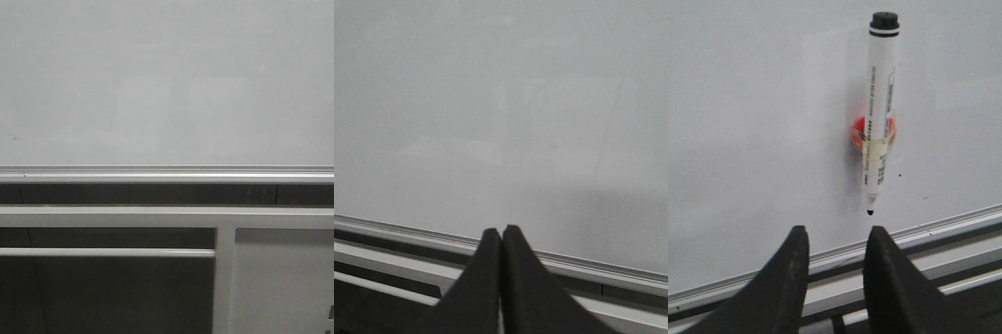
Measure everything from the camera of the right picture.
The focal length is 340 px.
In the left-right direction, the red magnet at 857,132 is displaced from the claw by 1.4 cm to the right.
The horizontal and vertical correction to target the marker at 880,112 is 2.6 cm to the right and 2.5 cm up.
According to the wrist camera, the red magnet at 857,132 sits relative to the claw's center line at 0.9 cm up.
